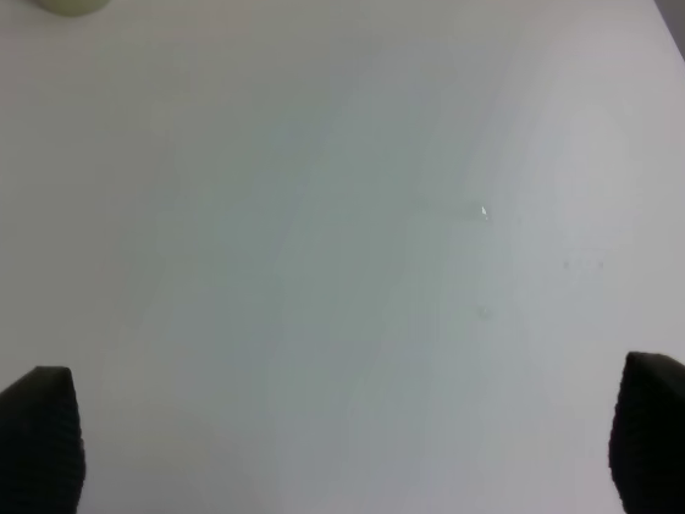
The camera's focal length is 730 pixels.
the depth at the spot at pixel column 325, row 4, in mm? approximately 548 mm
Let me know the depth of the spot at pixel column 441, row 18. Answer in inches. approximately 21.1 in
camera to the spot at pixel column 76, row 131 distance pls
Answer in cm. approximately 47.0 cm
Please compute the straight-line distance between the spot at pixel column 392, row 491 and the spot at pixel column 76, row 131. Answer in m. approximately 0.300 m
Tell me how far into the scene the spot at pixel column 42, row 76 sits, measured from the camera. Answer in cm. approximately 50.1 cm
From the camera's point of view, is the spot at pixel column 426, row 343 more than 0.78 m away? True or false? false
